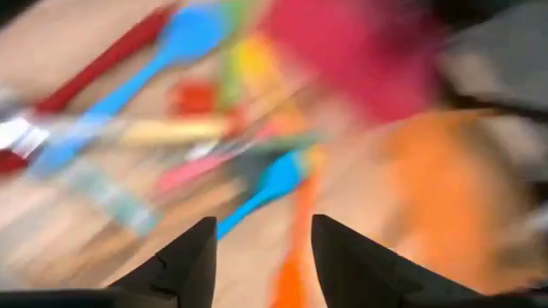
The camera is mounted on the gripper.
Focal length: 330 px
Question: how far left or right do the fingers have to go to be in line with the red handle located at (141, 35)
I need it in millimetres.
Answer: left: 116 mm

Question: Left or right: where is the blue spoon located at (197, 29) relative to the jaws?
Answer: left

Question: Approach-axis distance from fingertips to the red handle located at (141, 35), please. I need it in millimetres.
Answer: 283 mm

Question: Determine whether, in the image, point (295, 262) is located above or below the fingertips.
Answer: below

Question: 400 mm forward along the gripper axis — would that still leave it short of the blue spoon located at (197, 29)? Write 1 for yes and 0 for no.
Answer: 0

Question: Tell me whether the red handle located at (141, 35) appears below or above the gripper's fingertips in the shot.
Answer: above

